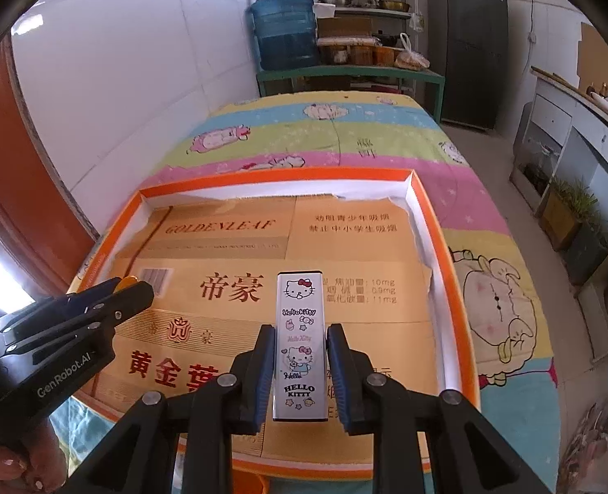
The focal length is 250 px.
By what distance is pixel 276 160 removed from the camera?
310 millimetres

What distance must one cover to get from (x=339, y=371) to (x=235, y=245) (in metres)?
0.151

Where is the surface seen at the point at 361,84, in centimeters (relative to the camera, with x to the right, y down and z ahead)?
(40.2, -116.1, 149.0)

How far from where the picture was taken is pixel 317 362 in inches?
4.16

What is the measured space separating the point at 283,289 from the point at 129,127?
40.0 centimetres

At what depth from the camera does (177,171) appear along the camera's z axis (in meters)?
0.336

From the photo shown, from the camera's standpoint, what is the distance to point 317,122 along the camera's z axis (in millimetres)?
397

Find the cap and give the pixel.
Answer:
[126, 281]

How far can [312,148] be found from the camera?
326mm

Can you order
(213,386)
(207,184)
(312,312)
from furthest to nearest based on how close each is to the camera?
(207,184) → (312,312) → (213,386)

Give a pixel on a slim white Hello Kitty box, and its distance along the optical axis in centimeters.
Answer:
(300,307), 12.4 centimeters

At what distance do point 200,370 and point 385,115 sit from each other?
48.2 cm

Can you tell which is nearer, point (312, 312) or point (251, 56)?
point (312, 312)

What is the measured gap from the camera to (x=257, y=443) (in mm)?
109

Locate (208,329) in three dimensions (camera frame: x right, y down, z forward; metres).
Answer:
(-0.066, 0.056, 0.158)

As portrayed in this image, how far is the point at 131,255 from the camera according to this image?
0.213m

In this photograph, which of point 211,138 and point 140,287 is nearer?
point 140,287

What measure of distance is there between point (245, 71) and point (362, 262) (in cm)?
95.7

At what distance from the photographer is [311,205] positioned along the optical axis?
236 mm
